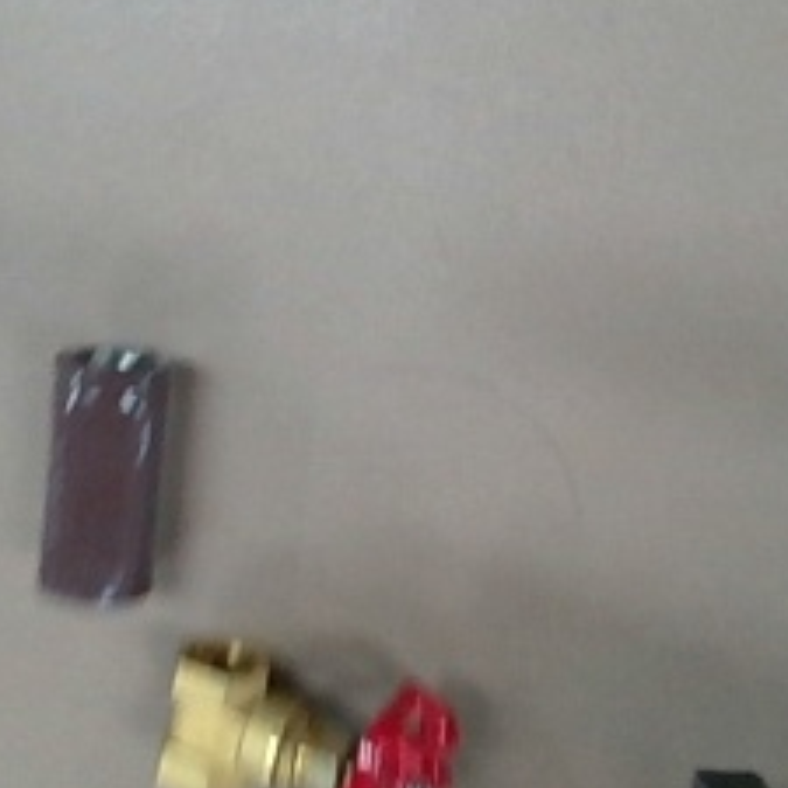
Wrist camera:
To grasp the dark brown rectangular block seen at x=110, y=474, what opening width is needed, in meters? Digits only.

0.028

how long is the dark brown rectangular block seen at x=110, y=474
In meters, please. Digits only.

0.064

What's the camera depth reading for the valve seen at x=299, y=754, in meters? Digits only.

0.339

